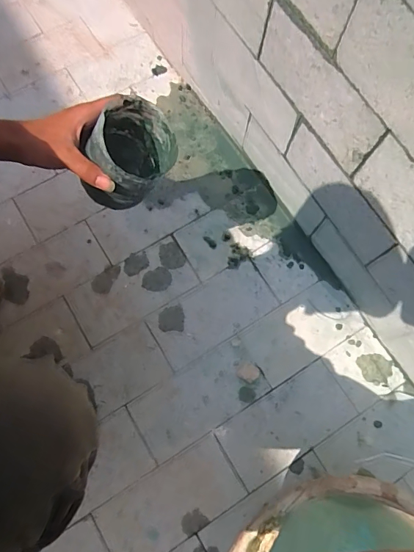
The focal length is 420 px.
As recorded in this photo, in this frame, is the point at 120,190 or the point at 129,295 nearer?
the point at 120,190

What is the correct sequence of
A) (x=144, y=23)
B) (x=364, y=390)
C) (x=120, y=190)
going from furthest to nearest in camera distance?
(x=144, y=23) → (x=364, y=390) → (x=120, y=190)

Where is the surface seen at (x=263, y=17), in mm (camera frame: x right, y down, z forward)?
(67, -310, 510)

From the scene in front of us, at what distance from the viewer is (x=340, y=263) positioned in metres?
0.675

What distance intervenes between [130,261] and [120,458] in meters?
0.305

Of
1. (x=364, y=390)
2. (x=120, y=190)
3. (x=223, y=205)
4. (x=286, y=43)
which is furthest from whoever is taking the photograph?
(x=223, y=205)

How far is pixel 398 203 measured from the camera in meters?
0.475

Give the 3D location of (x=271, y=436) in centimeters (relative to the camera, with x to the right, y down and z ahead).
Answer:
(9.7, 24.0, 63.4)

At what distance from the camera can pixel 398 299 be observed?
1.877ft

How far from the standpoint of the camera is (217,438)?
0.631 metres

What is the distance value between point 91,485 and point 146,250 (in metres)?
0.365

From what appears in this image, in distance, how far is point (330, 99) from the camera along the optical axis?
1.583 ft

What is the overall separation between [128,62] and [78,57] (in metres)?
0.099

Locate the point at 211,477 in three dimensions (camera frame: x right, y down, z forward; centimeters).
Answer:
(0.6, 29.0, 61.0)

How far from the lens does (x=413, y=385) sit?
2.162ft

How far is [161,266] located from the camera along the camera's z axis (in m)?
0.712

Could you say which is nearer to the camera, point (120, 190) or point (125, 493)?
point (120, 190)

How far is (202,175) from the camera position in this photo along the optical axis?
77.0cm

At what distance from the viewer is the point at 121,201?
0.472 meters

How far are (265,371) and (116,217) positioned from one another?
1.189 ft

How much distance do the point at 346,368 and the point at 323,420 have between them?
89mm

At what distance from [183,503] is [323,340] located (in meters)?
0.318
